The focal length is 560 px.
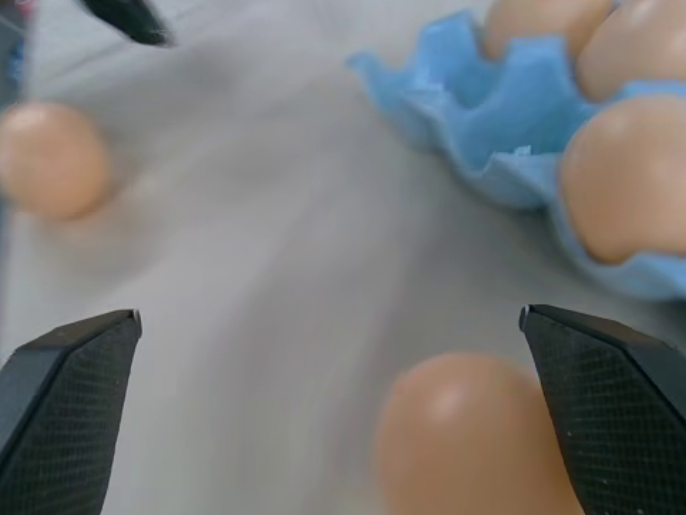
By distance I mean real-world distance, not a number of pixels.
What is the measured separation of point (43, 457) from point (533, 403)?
77mm

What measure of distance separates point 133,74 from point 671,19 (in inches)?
9.20

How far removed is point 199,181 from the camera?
21.7 cm

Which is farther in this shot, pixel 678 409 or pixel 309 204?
pixel 309 204

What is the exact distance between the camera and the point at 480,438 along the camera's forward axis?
0.095 metres

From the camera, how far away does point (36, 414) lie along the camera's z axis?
5.9 cm

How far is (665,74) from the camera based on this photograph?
170mm

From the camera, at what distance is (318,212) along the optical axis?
19.5 cm

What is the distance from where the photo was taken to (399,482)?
0.328 feet

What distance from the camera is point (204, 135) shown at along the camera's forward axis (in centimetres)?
23.7

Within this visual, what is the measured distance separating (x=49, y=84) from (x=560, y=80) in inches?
9.92

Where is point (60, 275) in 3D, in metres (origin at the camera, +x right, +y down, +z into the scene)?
(-0.099, 0.006, 0.191)

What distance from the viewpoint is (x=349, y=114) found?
23.4cm

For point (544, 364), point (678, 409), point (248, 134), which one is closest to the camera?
point (678, 409)

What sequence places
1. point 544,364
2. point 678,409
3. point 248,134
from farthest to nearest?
1. point 248,134
2. point 544,364
3. point 678,409

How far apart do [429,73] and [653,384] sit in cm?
17.0

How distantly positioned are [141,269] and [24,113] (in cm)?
7.3

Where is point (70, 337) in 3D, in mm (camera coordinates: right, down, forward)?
(-38, 11, 75)

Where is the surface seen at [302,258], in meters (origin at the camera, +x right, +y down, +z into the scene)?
(-0.013, 0.000, 0.181)

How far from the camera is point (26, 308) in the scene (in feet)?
0.595

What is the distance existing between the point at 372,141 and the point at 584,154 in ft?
0.308

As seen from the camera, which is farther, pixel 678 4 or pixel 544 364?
pixel 678 4
